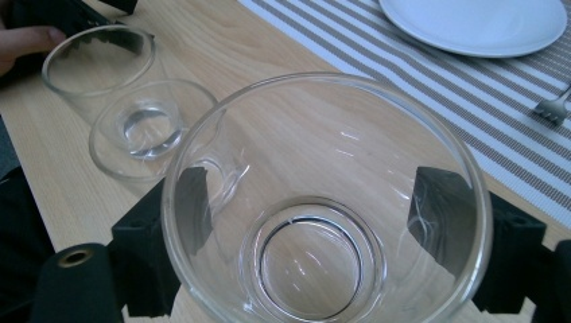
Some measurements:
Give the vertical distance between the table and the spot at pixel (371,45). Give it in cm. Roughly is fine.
0 cm
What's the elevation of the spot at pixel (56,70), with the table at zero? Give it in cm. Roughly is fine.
8 cm
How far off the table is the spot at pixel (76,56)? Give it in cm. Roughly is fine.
7 cm
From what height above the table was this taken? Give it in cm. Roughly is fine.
21 cm
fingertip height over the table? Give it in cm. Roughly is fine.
11 cm
